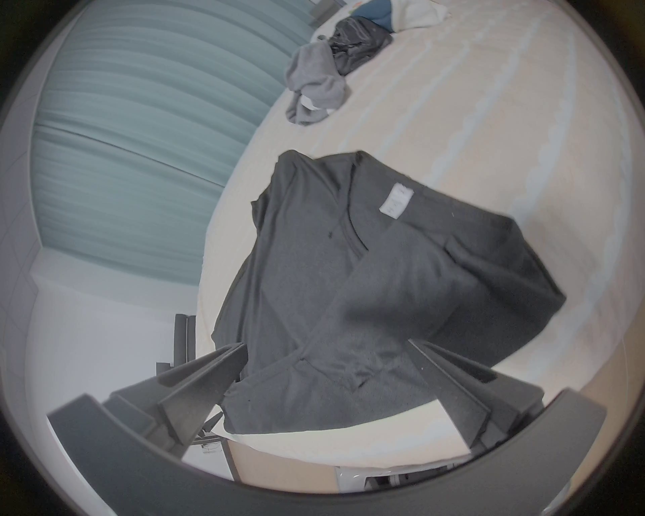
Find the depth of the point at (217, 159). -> 1194 mm.
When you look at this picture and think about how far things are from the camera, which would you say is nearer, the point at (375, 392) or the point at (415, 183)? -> The point at (375, 392).
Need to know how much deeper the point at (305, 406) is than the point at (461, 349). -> 72 mm.
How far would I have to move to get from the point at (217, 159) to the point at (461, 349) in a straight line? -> 1712 mm.
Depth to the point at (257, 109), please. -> 1021 mm.
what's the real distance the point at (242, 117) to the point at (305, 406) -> 1628 mm.
